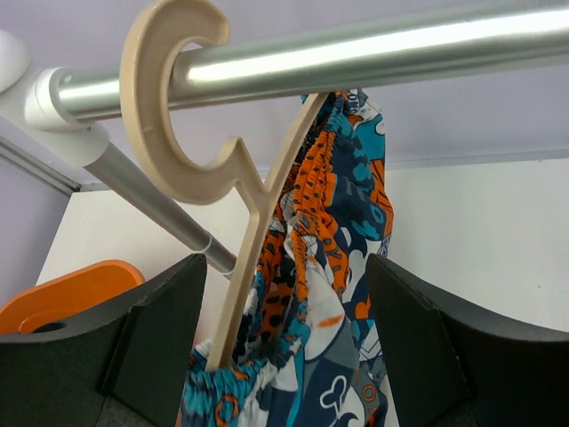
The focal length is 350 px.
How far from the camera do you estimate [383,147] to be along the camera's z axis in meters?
0.39

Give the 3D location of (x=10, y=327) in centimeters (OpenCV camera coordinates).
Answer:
(-43.2, 17.2, 53.5)

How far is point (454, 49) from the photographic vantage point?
0.09m

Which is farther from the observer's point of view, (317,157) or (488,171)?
(488,171)

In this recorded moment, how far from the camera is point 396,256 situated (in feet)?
1.85

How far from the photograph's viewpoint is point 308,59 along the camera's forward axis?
10.1 centimetres

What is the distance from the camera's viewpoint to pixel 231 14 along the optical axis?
40.7cm

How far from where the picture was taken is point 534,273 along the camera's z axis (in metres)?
0.50

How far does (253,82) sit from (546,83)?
0.52 m

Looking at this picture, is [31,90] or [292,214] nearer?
[31,90]

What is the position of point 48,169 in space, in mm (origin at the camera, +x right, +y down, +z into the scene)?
(-553, -110, 794)

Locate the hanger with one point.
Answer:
[252, 208]

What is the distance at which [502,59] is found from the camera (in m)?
0.09

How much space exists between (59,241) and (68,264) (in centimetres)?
7.6

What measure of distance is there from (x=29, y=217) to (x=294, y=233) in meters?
0.80

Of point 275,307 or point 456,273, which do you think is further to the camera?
point 456,273

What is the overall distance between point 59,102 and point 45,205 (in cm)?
84.0

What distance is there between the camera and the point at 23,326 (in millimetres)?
548
